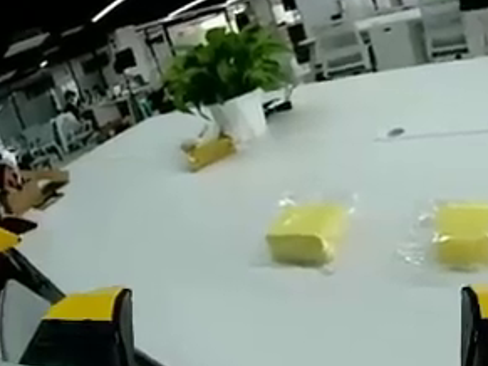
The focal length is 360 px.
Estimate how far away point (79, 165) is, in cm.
151.4
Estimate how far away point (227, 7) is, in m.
5.769
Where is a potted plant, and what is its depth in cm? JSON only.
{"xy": [218, 79], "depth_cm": 92.1}
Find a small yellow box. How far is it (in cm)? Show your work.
Pixel: (304, 235)
Endpoints: (267, 234), (342, 234)
Span in the image = 342 - 267 = 75 px
Real span ≈ 9.9 cm
Distance from the camera = focal length * real span / span in the image = 360 * 9.9 / 75 = 47.5 cm
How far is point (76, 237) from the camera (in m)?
0.724
